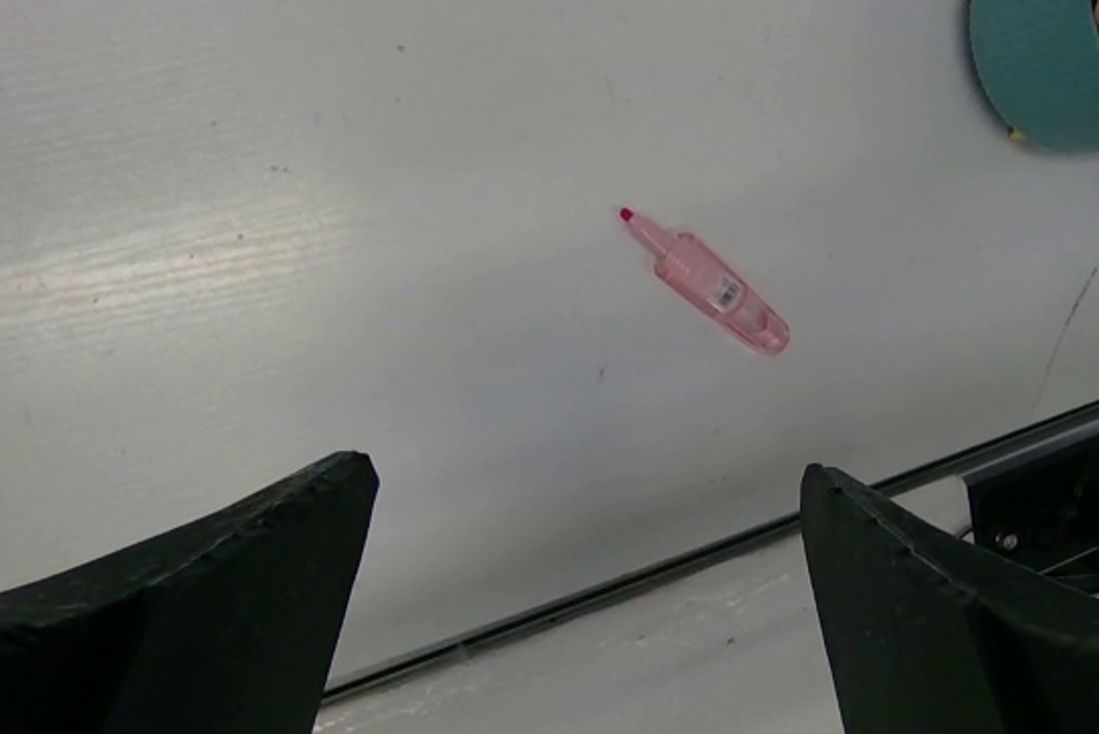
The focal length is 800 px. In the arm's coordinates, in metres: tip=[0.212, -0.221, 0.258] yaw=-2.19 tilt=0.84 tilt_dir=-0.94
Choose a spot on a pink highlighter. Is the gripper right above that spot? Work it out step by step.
Pink highlighter: pixel (687, 263)
Spot straight below the gripper: (433, 374)
Offset right in the picture ≈ 0.125 m
Offset up in the picture ≈ 0.055 m
Picture right, in the arm's axes = (cos(yaw), sin(yaw)) = (cos(-2.19), sin(-2.19)) = (-0.580, -0.814)
Picture up, in the arm's axes = (-sin(yaw), cos(yaw)) = (0.814, -0.580)
Move = offset right · picture right + offset up · picture up = 0.125 · (-0.580, -0.814) + 0.055 · (0.814, -0.580) = (-0.028, -0.134) m
Goal = tip + move = (0.212, -0.221) + (-0.028, -0.134) = (0.184, -0.355) m
Length of the move = √((-0.028)² + (-0.134)²) = 0.137 m
Lined up (within 0.02 m)? 0.137 ≥ 0.02, so no
